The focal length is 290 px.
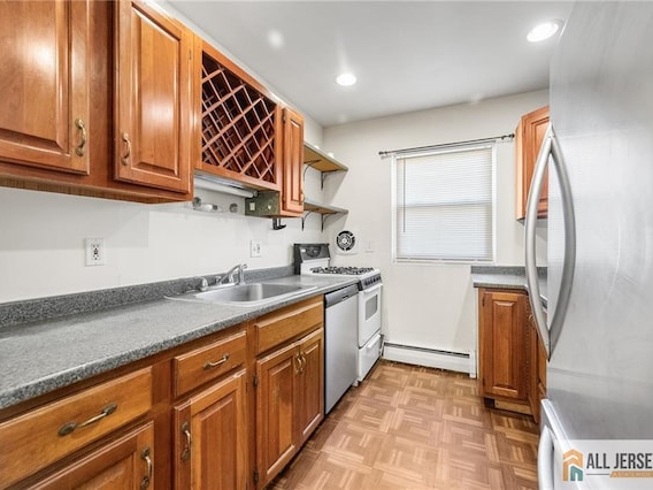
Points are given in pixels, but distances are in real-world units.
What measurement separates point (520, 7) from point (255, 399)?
248 cm

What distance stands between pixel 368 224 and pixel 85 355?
2.69 metres

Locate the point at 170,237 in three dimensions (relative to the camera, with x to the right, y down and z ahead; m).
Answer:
(-0.87, -0.04, 1.66)

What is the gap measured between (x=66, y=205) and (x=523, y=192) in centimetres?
281

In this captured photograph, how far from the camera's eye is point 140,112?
1.15 m

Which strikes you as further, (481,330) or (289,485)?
(481,330)

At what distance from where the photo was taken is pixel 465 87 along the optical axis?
249cm

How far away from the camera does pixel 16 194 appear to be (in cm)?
108

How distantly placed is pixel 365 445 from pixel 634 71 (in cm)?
202

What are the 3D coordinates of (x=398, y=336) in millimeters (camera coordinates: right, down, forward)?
(757, 954, 3028)

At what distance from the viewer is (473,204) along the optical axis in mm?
2794

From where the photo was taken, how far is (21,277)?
1.09 metres

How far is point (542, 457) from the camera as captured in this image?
2.26ft

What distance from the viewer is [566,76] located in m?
0.69

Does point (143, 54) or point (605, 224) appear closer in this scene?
point (605, 224)

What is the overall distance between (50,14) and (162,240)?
98cm

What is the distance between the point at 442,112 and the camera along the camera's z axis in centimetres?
286

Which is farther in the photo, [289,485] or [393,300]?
[393,300]

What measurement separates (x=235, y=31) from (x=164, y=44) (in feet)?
2.68

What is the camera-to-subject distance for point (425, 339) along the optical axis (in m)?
2.91

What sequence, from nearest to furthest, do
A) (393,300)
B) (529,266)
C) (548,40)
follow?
(529,266)
(548,40)
(393,300)

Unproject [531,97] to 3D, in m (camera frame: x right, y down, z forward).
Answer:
(1.81, -1.30, 2.52)

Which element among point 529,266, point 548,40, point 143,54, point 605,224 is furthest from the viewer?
point 548,40
